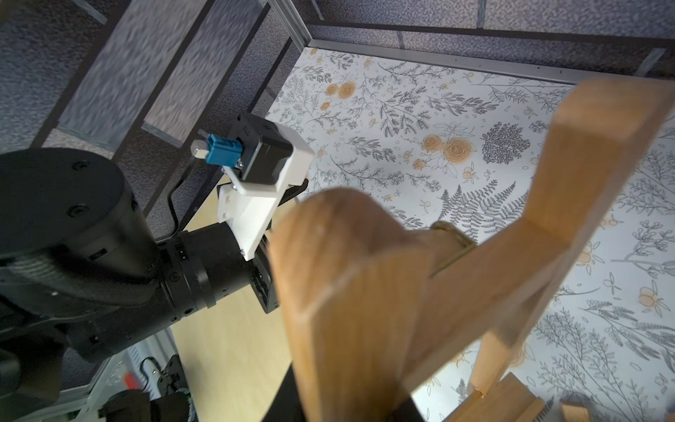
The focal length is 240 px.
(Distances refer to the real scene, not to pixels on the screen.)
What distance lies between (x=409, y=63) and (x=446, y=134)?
169 mm

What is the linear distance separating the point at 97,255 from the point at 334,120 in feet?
1.45

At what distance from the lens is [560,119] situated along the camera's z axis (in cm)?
6.3

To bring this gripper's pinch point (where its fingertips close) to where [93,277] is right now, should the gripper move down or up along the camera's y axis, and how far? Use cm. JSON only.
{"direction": "up", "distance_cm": 2.0}

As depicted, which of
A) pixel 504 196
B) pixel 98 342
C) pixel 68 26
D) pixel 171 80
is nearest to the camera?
pixel 98 342

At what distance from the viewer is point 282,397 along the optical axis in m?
0.06

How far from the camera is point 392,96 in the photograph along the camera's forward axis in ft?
1.46

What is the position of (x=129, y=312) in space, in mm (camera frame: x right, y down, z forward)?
(-134, 59, 149)

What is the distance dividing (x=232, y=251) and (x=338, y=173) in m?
0.29

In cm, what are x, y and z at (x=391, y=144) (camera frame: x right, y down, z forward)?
(8.9, -11.2, 41.7)

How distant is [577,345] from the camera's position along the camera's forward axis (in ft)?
0.82

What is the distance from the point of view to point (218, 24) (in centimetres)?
50.1

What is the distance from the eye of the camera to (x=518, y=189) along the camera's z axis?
1.038 feet

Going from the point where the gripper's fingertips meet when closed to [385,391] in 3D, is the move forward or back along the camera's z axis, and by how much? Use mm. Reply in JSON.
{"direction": "back", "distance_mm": 39}

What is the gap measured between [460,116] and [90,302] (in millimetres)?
453

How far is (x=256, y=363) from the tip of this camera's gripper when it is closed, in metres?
0.39

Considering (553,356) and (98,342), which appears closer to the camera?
(98,342)

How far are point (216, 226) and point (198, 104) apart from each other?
18.57 inches

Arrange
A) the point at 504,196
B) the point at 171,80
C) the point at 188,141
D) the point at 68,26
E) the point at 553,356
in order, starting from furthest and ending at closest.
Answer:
the point at 188,141 > the point at 171,80 > the point at 68,26 > the point at 504,196 > the point at 553,356

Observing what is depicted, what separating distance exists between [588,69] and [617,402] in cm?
39.0

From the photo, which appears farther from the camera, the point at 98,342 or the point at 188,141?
the point at 188,141

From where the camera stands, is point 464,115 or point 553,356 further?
point 464,115

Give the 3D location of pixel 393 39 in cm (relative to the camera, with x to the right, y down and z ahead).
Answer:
(10.8, -33.4, 49.0)

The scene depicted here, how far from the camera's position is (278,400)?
6.3 cm

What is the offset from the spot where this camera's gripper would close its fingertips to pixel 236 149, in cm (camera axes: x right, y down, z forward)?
(-6.7, -8.8, 5.3)

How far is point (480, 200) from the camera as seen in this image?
0.33 m

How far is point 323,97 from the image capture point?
0.53m
